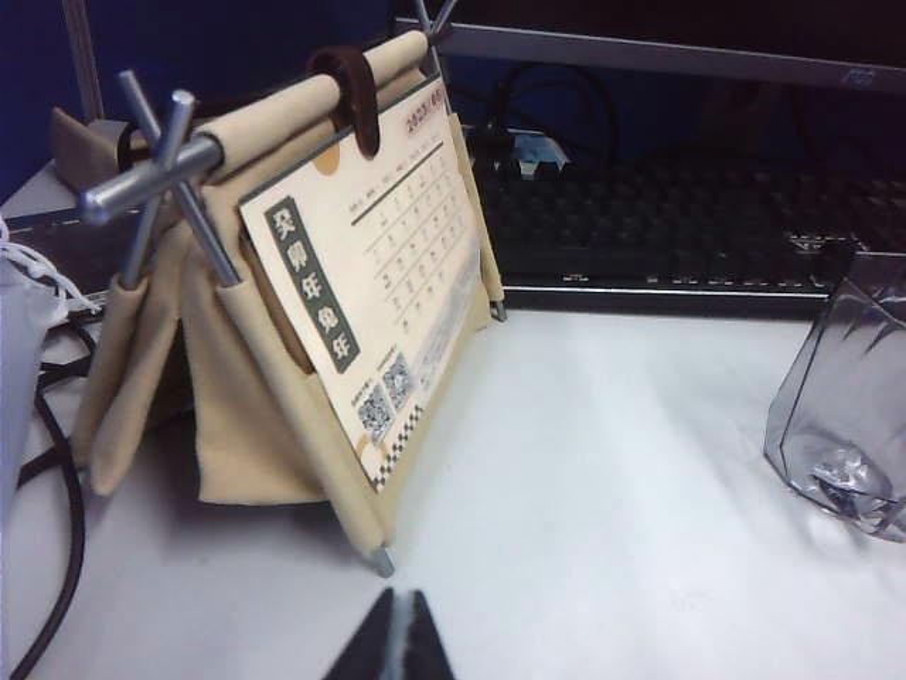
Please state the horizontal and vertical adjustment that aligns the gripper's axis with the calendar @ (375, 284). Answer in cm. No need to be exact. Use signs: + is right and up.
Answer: [-3, -2]
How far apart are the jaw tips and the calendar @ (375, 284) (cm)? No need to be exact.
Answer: 16
